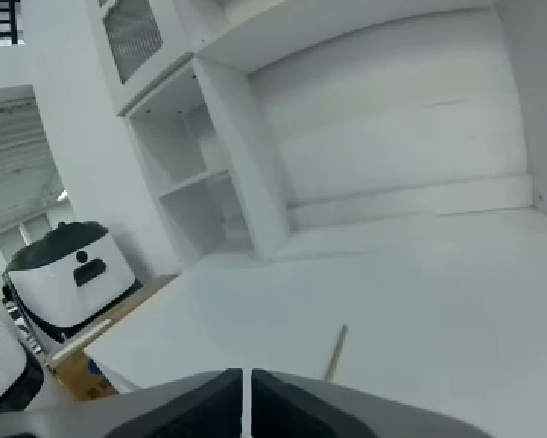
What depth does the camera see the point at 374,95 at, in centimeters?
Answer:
It's about 55cm away.
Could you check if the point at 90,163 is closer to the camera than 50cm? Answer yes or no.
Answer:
no
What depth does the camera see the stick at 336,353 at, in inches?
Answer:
Depth: 10in.
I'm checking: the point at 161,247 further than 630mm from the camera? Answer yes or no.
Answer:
yes
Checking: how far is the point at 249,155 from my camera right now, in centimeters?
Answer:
57cm from the camera.
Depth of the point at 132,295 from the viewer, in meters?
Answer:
0.86m or so.
